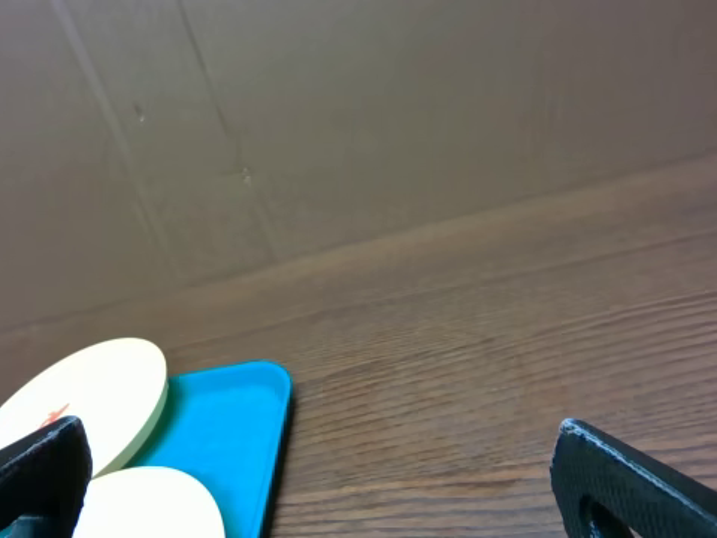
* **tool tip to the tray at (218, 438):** 30.9 centimeters
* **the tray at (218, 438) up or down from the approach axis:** down
